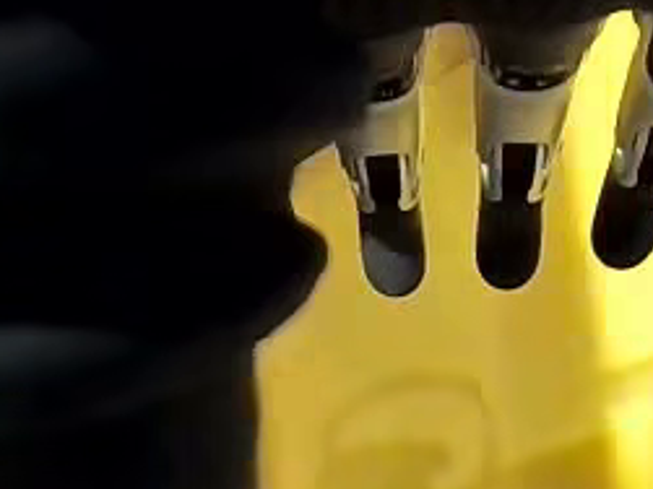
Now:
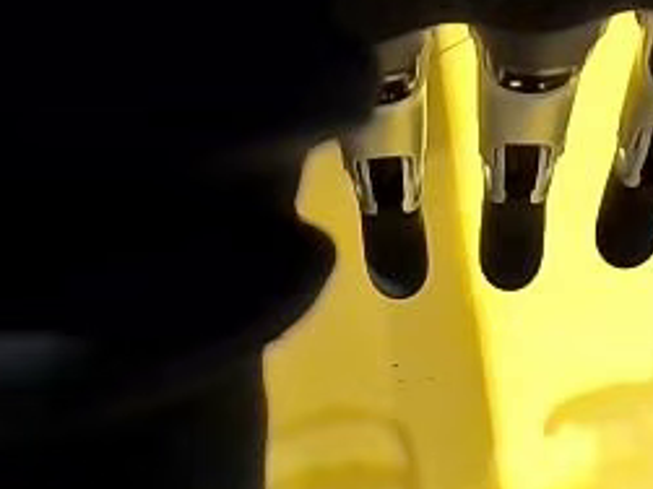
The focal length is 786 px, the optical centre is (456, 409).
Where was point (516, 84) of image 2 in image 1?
on the gripper
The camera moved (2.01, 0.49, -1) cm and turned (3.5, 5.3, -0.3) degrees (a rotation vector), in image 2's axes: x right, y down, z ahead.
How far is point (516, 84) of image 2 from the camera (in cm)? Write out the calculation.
Match in image 1: it moves with the camera, so can't triangulate
Depth ≈ 11.7 cm
